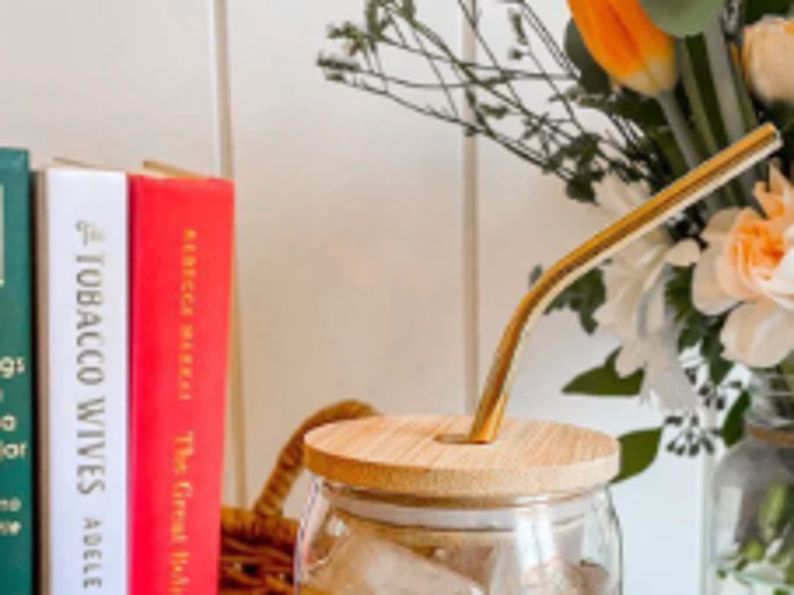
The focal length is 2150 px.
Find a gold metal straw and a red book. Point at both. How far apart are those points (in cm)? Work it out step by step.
Gold metal straw: at (603, 250), depth ≈ 54.0 cm
Red book: at (176, 418), depth ≈ 72.7 cm
Difference across the image ≈ 13.8 cm
Depth difference = 72.7 − 54.0 = 18.7 cm
Distance = √(difference across the image² + depth difference²) = √(13.8² + 18.7²) = 23.2 cm
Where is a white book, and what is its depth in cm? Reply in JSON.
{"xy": [85, 435], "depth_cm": 71.1}
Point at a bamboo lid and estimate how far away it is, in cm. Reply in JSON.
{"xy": [459, 463], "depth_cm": 51.8}
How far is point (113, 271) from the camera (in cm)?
70.5
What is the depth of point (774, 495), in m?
0.75
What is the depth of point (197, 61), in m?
0.91
